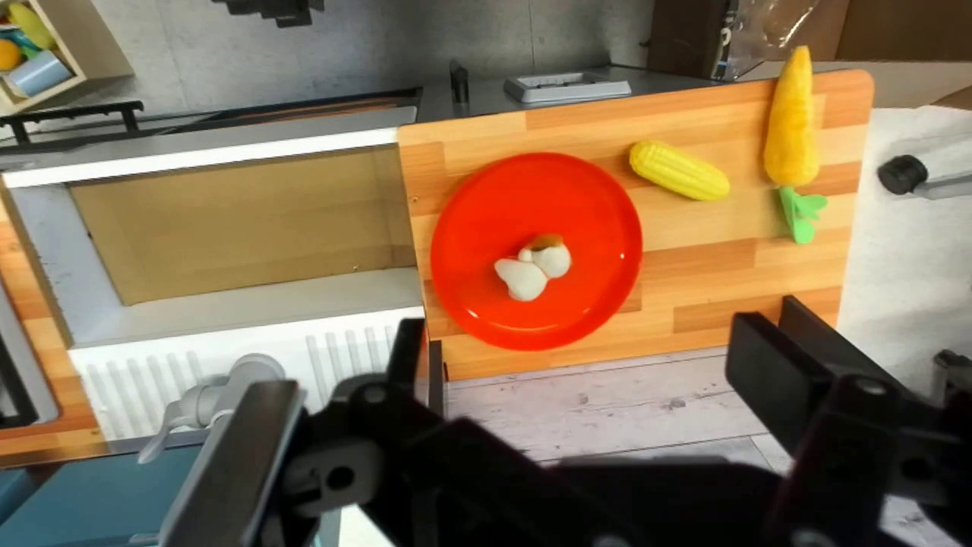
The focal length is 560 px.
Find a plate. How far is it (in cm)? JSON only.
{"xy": [538, 194], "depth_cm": 49.2}
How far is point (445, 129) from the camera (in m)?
0.471
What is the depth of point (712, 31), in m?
0.681
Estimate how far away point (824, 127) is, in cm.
48.9
